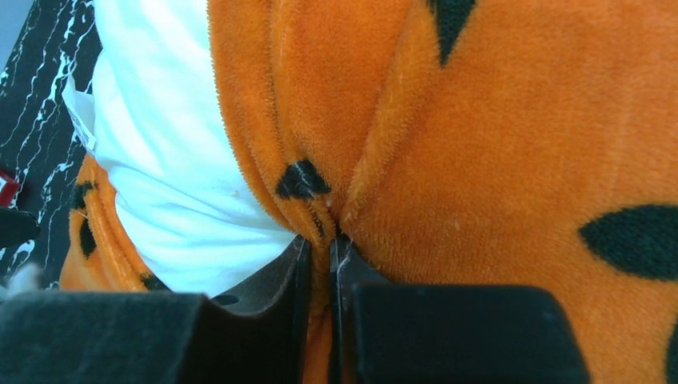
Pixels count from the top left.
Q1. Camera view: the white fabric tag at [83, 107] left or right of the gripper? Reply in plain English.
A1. Left, judging by the image.

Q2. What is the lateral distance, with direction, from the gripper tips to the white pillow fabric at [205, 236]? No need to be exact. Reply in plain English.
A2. It's 49 millimetres left.

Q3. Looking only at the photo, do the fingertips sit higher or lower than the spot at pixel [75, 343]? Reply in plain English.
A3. In the photo, the fingertips appear higher than the spot at pixel [75, 343].

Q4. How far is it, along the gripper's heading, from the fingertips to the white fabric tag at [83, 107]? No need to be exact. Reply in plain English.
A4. Estimated 68 millimetres.

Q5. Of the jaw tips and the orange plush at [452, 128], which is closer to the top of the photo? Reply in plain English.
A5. The orange plush at [452, 128] is nearer the top of the photo than the jaw tips.

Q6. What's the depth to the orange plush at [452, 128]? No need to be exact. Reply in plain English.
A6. It's 97 millimetres away.

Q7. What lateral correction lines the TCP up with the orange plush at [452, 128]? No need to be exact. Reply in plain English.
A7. Estimate: 40 millimetres right.

